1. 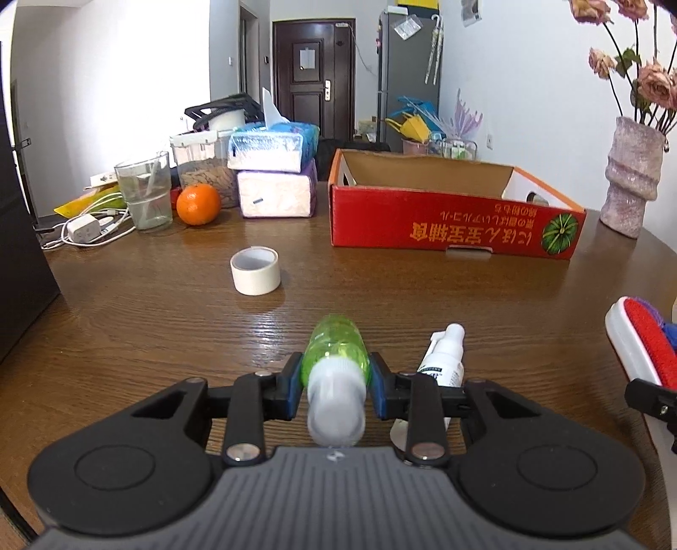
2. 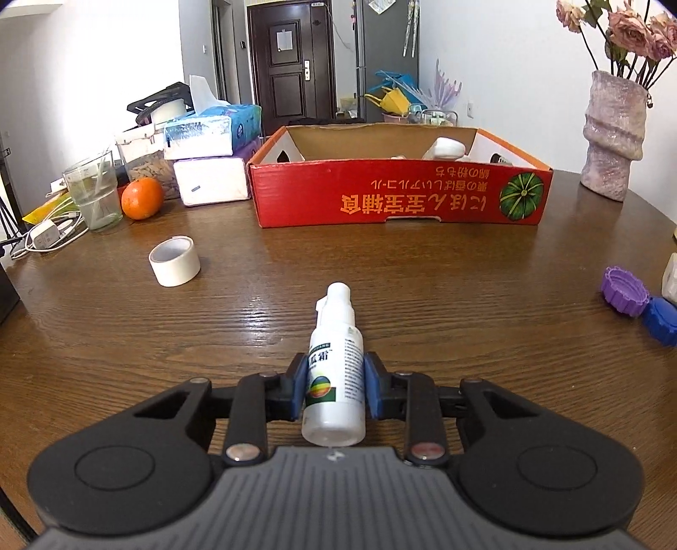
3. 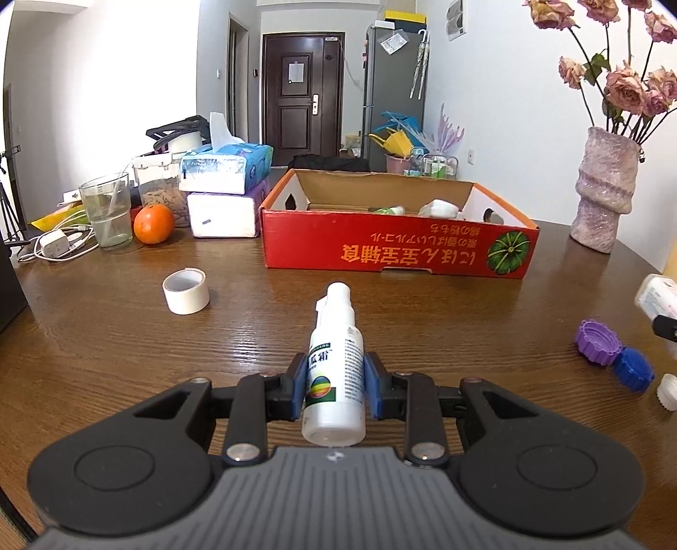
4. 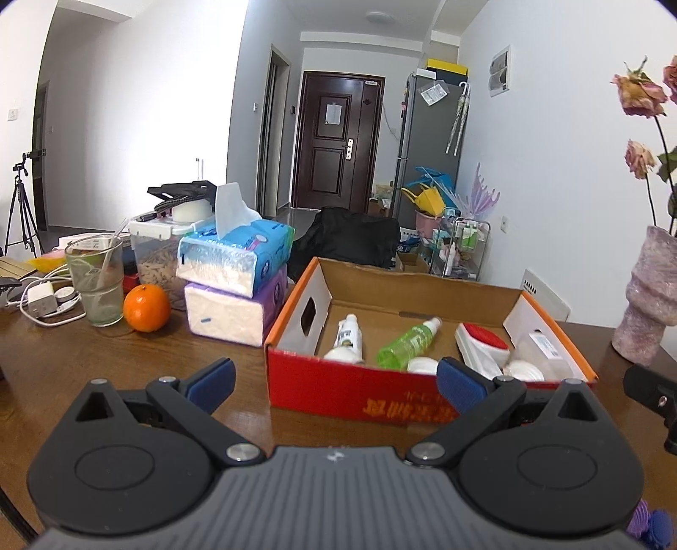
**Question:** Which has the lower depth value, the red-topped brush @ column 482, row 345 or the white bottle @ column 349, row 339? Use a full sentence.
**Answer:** Between the red-topped brush @ column 482, row 345 and the white bottle @ column 349, row 339, the one more in the foreground is the red-topped brush.

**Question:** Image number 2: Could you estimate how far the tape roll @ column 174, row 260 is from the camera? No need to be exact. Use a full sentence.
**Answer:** The distance from the camera to the tape roll @ column 174, row 260 is 24 cm.

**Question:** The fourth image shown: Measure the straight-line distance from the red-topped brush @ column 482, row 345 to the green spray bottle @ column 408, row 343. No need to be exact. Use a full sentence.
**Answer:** The segment joining the red-topped brush @ column 482, row 345 and the green spray bottle @ column 408, row 343 has a length of 9 cm.

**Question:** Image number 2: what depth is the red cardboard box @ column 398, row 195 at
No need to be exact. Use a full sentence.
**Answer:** The camera sees the red cardboard box @ column 398, row 195 at a depth of 30 cm.

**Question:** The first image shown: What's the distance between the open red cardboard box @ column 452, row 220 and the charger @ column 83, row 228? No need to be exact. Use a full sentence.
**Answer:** In the real scene, the open red cardboard box @ column 452, row 220 and the charger @ column 83, row 228 are separated by 51 cm, point to point.

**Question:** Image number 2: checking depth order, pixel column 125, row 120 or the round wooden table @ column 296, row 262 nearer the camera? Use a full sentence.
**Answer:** From the camera's viewpoint, the closer of pixel column 125, row 120 and the round wooden table @ column 296, row 262 is the round wooden table @ column 296, row 262.

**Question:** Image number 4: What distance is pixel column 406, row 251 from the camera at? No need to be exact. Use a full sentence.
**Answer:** Looking through the camera, pixel column 406, row 251 is about 261 cm away.

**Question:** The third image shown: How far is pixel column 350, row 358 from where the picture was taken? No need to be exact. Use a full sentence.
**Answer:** Pixel column 350, row 358 has a depth from the camera of 13 cm.

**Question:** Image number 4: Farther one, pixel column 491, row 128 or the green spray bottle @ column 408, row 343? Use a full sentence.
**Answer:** As for pixel column 491, row 128 and the green spray bottle @ column 408, row 343, the farther away is pixel column 491, row 128.

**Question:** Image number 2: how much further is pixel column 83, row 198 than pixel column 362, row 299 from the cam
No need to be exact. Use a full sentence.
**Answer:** The additional distance from the camera to pixel column 83, row 198, beyond pixel column 362, row 299, is 10 cm.

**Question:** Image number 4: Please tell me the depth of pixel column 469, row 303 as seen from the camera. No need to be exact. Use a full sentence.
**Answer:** The picture puts pixel column 469, row 303 at a depth of 44 cm.

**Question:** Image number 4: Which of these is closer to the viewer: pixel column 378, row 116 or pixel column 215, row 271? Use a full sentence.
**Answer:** Pixel column 378, row 116 and pixel column 215, row 271 differ in depth, and the closer of them is pixel column 215, row 271.

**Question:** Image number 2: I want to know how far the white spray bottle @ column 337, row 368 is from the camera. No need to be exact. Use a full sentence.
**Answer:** The white spray bottle @ column 337, row 368 is at a depth of 13 cm.

